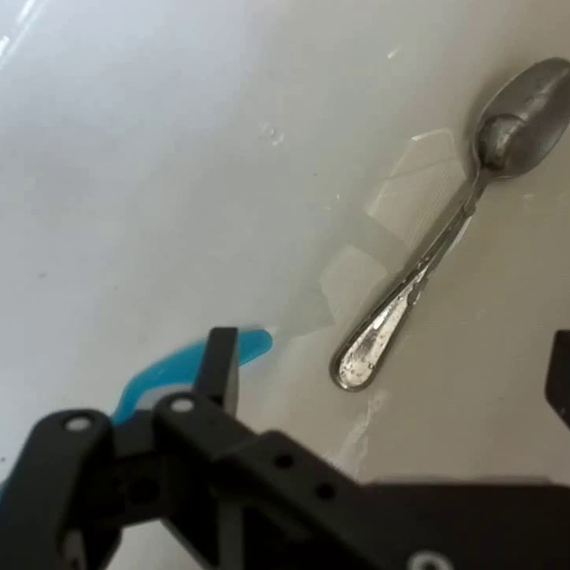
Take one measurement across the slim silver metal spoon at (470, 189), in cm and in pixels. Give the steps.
Real size ≈ 19.2 cm
Edge pixels: (329, 371), (569, 62)
Size in pixels = √((569 − 329)² + (371 − 62)²) = 391 px
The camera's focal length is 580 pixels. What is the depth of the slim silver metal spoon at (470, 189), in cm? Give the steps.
Depth = focal length × real size / size in pixels = 580 × 19.2 / 391 = 28.5 cm
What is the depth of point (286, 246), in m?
0.288
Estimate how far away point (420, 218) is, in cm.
29.9
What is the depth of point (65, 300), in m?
0.270
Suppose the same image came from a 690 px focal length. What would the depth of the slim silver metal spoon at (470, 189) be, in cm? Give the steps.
Depth = focal length × real size / size in pixels = 690 × 19.2 / 391 = 33.9 cm
